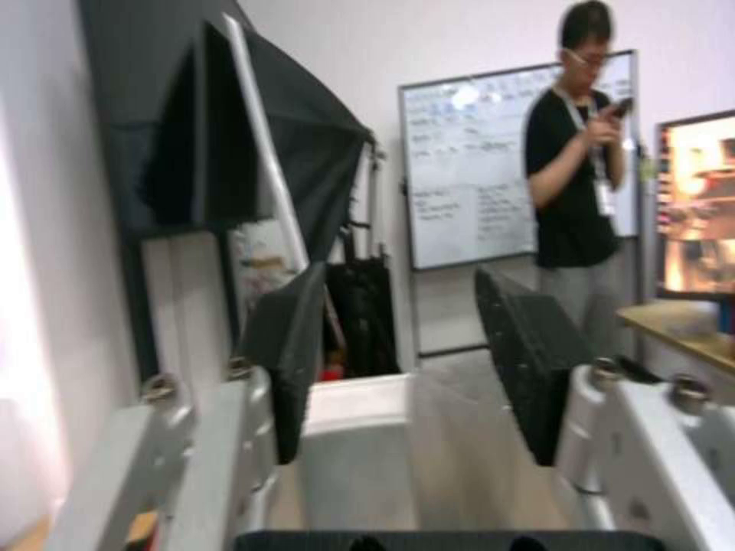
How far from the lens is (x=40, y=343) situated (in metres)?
0.681

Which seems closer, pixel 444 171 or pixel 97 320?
pixel 97 320

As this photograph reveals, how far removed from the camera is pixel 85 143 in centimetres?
81.0

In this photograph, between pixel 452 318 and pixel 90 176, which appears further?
pixel 452 318

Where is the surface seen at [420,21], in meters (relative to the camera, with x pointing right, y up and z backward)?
(0.347, 1.308, -2.465)

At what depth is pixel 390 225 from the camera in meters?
2.663

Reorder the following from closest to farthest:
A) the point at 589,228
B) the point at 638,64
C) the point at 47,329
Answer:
the point at 47,329 → the point at 589,228 → the point at 638,64

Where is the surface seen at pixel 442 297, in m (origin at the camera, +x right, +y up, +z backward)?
(0.568, -0.089, -2.859)

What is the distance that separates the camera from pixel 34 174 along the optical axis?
69.2 cm

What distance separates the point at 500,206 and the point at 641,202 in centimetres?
102.7

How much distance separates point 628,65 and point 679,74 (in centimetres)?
36.6

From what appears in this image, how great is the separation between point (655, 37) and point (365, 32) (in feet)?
6.122

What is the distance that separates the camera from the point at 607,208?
1646mm

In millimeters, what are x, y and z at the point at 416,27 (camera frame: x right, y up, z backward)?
(316, 1280, -2470)

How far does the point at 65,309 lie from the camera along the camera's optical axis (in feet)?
2.419

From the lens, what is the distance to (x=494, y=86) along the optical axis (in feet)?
7.896

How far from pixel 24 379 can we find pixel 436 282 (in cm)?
245.5

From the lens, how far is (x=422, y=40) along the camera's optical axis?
8.143 feet

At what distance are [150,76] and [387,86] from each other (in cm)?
194.3

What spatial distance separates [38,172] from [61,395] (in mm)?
323

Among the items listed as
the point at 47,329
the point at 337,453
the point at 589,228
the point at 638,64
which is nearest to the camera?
the point at 337,453

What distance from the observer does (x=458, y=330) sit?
290.0 cm
